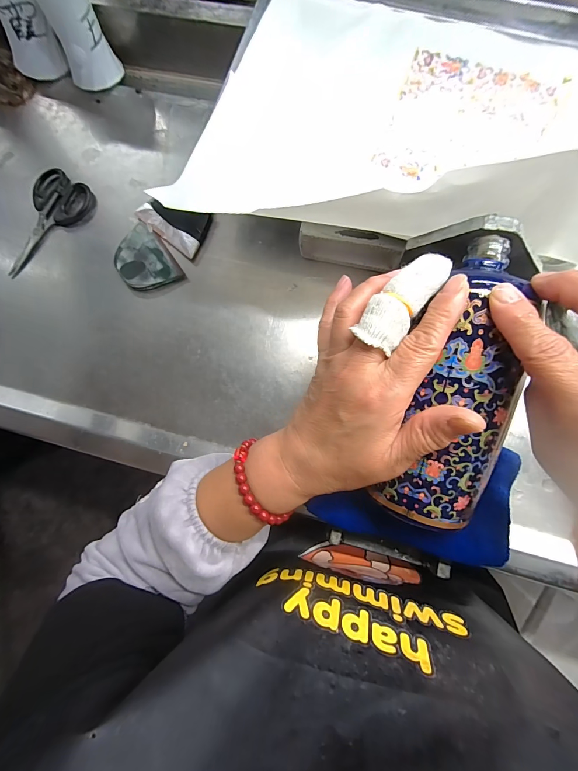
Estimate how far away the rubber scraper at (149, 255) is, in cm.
36.7
